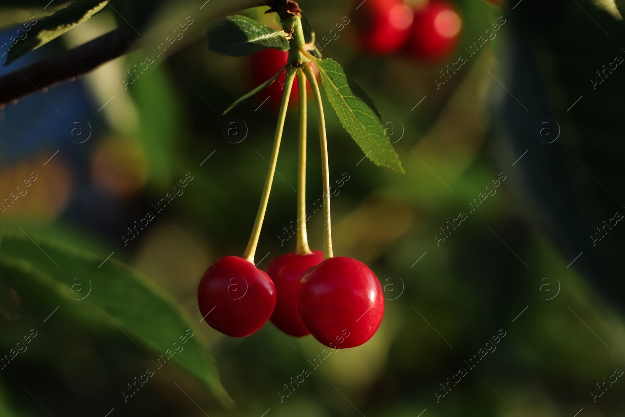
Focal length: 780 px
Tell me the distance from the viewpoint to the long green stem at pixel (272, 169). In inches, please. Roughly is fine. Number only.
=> 7
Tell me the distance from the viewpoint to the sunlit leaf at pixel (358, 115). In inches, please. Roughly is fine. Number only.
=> 6
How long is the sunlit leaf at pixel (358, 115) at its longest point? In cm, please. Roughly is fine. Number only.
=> 3
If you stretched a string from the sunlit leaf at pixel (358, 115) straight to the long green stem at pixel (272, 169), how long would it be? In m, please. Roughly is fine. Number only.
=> 0.03
